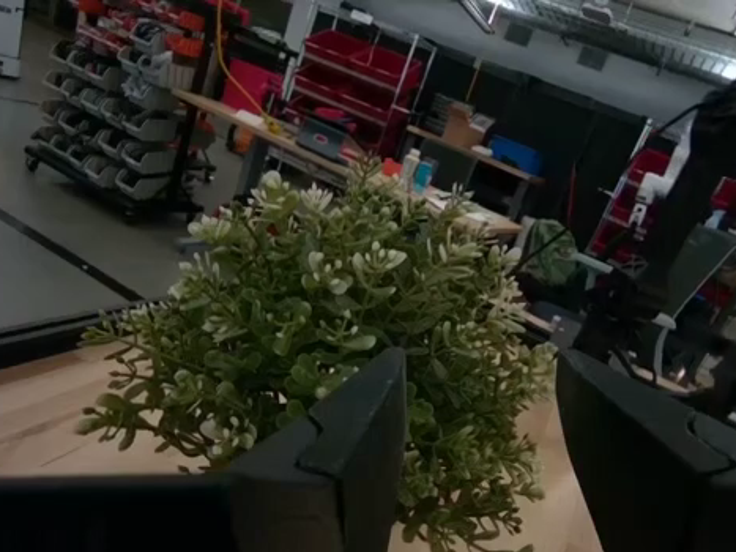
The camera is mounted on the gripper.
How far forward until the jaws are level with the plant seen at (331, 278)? Close to 0.076 m.
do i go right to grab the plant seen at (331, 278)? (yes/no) no
